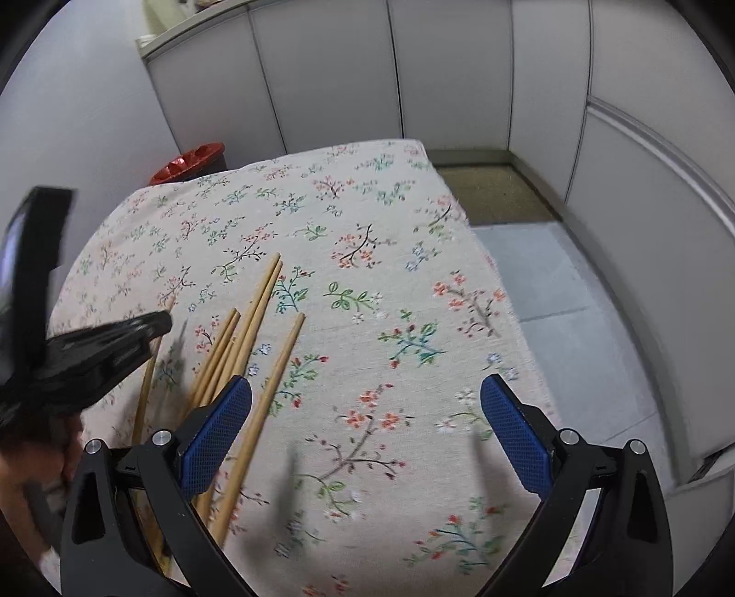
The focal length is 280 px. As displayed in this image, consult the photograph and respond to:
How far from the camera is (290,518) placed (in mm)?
117

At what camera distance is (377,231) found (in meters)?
0.251

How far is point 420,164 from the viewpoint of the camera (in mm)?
324

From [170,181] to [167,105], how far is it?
39.4cm

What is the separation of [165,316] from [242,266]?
9.1 centimetres

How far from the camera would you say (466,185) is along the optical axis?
852 mm

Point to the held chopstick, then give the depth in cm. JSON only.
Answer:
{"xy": [146, 394], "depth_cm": 17.2}

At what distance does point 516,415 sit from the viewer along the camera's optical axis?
80 millimetres

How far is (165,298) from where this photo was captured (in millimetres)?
243

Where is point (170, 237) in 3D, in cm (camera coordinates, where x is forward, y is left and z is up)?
(31.4, 27.1, 8.6)

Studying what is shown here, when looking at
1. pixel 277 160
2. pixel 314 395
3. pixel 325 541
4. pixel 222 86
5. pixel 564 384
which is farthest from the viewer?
pixel 222 86

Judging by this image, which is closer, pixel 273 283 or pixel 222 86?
pixel 273 283

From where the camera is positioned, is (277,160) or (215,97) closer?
(277,160)

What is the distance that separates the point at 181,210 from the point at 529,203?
922mm

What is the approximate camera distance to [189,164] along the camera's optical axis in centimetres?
71.5

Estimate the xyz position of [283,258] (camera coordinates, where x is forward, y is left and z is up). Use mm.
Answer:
(246, 76, 37)

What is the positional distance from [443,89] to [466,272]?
32.65 inches

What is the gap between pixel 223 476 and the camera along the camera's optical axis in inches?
5.31
